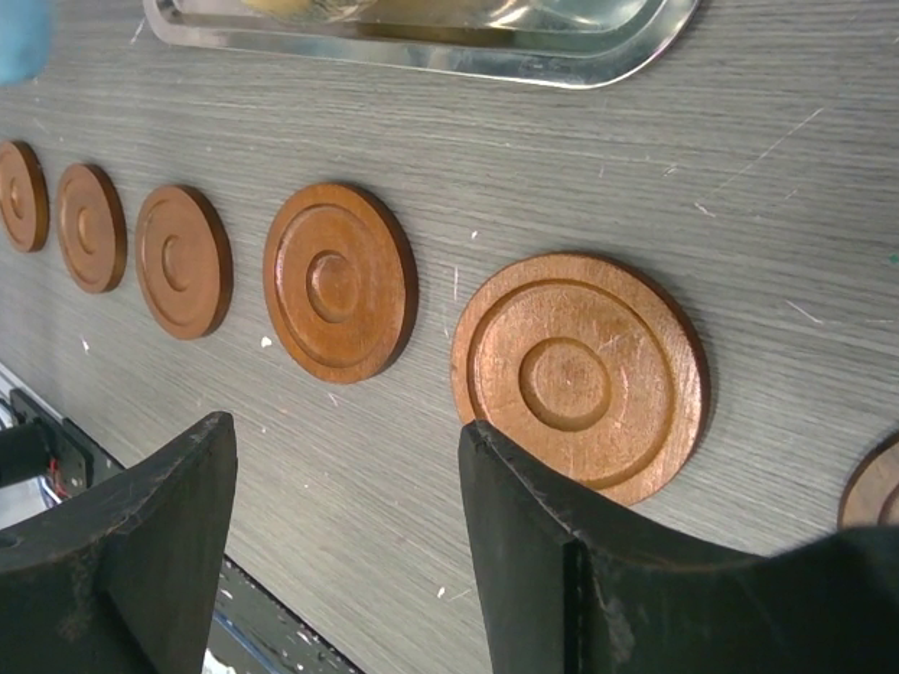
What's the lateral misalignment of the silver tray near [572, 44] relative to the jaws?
3.3 in right
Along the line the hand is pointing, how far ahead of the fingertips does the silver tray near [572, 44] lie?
6.3 in
